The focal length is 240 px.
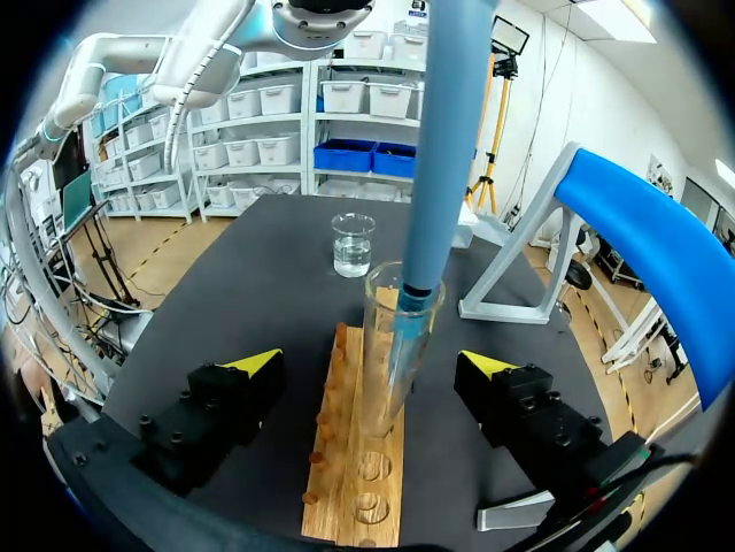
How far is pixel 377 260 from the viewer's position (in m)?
0.423

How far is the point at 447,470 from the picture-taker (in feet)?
0.533

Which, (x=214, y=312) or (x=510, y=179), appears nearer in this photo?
(x=214, y=312)

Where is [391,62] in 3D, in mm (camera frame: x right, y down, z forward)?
(121, -1331, 1148)

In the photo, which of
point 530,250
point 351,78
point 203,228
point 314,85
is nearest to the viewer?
point 314,85

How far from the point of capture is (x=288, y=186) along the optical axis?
6.219 ft

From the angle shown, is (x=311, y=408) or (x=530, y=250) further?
(x=530, y=250)

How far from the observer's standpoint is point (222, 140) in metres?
1.940

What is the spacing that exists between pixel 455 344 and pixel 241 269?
1.157ft

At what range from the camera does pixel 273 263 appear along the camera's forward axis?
0.391 metres

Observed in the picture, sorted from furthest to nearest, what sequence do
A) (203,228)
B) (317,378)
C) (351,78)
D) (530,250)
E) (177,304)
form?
(530,250) → (203,228) → (351,78) → (177,304) → (317,378)

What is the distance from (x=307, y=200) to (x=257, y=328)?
424 mm

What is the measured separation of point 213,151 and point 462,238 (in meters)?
2.096

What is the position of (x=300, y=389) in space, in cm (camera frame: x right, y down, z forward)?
(-7.7, 12.9, 22.8)

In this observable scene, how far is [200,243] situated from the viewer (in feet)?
5.678

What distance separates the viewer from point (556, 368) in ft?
0.822

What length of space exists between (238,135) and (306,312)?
2507mm

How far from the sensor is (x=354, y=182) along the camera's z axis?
2042 mm

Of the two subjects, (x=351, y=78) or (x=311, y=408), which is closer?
(x=311, y=408)

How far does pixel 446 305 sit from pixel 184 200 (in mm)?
2620

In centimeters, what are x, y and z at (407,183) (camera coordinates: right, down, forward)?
(31.2, -76.4, 207.5)

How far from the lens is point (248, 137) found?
1.951 m

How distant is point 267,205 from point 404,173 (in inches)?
48.25
